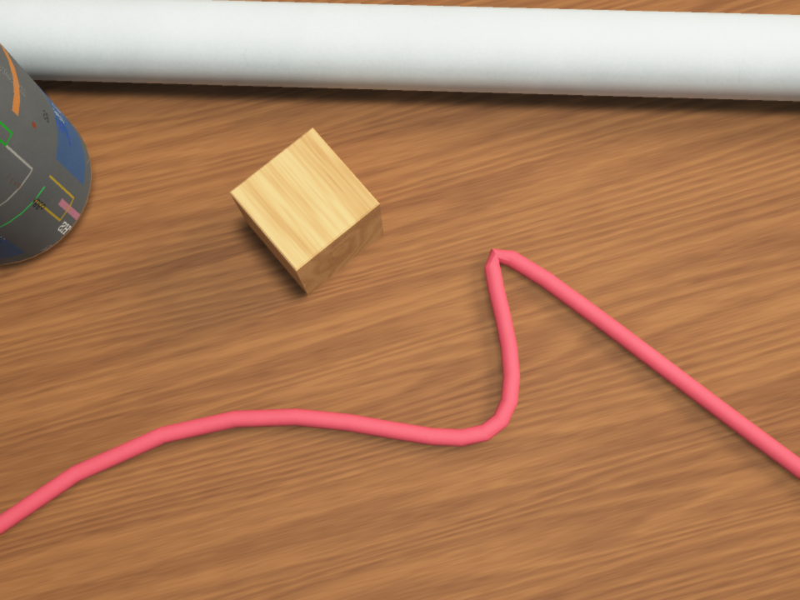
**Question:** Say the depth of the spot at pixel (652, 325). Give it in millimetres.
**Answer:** 283

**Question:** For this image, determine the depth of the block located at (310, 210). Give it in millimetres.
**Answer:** 262

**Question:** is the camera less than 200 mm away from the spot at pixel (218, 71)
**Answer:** nope

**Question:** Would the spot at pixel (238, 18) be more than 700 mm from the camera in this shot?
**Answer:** nope

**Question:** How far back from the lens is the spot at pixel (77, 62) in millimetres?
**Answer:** 284

